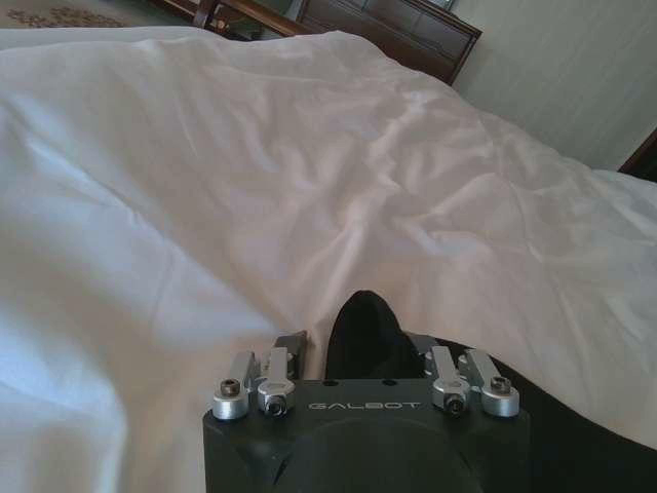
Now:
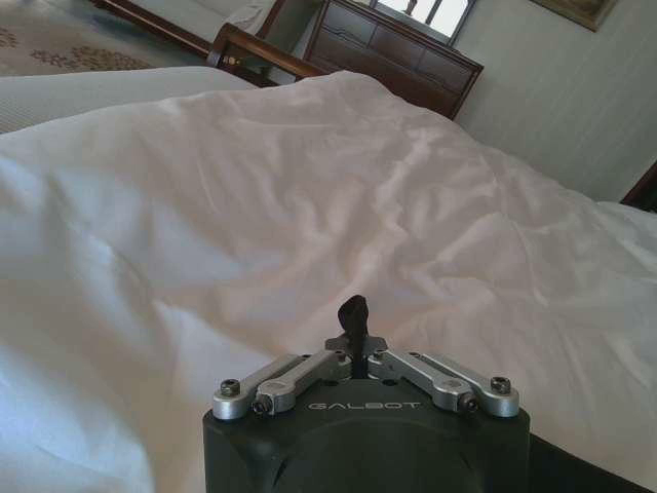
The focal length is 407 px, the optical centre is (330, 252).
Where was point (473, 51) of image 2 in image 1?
[472, 17]
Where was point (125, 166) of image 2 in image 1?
[95, 99]
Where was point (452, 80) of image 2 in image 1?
[450, 47]
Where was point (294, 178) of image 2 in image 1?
[282, 128]
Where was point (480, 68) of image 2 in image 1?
[479, 33]
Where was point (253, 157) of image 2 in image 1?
[238, 104]
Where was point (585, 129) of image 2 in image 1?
[583, 99]
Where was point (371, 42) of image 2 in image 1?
[365, 5]
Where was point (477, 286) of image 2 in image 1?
[472, 239]
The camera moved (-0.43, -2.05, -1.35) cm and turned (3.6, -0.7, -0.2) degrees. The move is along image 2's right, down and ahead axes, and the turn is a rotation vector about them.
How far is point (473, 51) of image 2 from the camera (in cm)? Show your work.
Match in image 1: (472, 17)
Lens distortion: small
Corrected for the turn = (472, 17) rotated by (-3.6, 0.7, 0.2) degrees = (474, 50)
Disparity in x = 474 - 473 = 1 px, too small to triangulate
Depth by eye ~ 298.6 cm
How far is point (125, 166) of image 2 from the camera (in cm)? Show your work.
Match in image 1: (95, 99)
Lens distortion: small
Corrected for the turn = (95, 99) rotated by (-3.6, 0.7, 0.2) degrees = (107, 128)
Disparity in y = 128 - 166 = -38 px
Pixels from centre = 128 - 252 = -124 px
Depth = (focal length * move down - pixels from centre * move ahead) / disparity = (407 * (-2.05) - (-124) * (-1.35)) / (-38) = (-834.35 - 167.4) / (-38) = -1001.75 / (-38) = 26.4 cm
